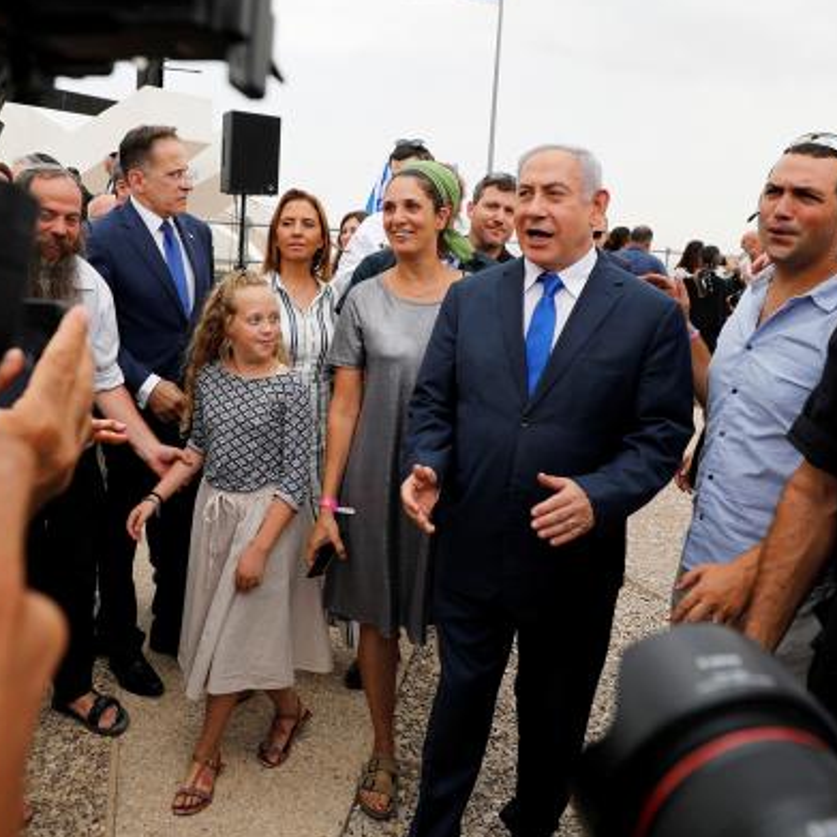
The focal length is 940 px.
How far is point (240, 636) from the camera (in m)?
2.224
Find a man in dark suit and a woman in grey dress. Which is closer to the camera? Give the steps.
Man in dark suit: pixel (150, 369), depth ~ 292.6 cm
Woman in grey dress: pixel (377, 457), depth ~ 235.0 cm
Compare the depths: 235.0 < 292.6
Answer: woman in grey dress
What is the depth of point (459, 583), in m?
1.905
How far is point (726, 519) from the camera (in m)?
1.994
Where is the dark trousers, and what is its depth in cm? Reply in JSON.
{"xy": [540, 718], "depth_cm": 192.5}
